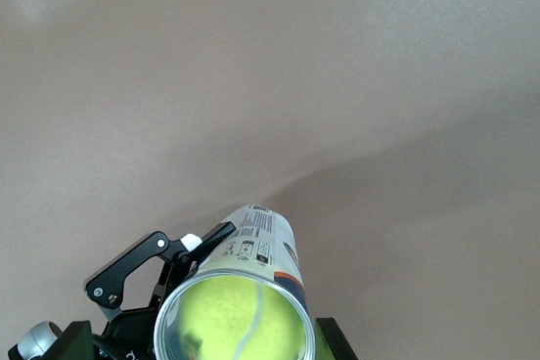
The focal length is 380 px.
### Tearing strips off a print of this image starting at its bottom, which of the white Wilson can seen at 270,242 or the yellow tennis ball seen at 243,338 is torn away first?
the yellow tennis ball

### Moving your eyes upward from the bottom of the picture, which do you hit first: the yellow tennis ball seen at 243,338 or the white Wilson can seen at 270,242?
the yellow tennis ball

